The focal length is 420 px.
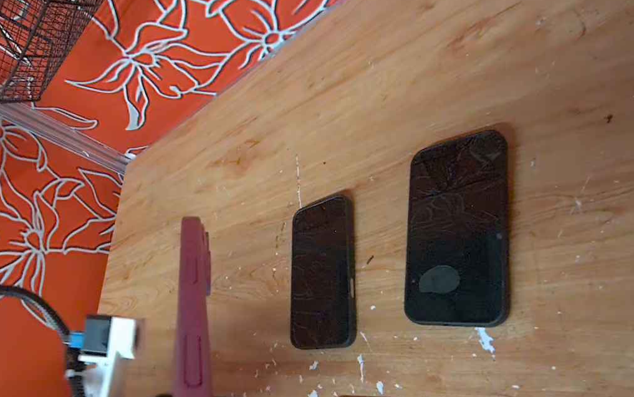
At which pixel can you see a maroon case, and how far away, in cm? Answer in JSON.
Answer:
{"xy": [190, 335], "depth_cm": 9.3}

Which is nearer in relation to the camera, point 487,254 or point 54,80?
point 487,254

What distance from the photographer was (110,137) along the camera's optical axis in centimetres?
89.6

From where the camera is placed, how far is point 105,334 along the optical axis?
307 millimetres

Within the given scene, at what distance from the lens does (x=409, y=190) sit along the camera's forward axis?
1.404ft

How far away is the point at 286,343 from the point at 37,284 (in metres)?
0.61

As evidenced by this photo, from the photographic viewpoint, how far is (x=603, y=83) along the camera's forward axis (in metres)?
0.38

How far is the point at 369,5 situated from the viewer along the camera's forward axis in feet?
1.89

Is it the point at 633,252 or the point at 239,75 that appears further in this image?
the point at 239,75

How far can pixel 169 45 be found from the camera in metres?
0.69

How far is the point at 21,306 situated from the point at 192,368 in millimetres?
855

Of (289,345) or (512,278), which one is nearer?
(512,278)

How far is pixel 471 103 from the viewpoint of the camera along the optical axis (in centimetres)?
43.6

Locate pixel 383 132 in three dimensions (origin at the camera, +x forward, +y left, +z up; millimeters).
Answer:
(487, -61, 63)

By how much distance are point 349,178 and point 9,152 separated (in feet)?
2.41

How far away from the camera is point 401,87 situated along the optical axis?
1.614ft

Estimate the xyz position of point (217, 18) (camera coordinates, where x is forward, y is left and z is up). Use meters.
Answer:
(0.660, 0.158, 0.260)

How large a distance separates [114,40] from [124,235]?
36.4cm
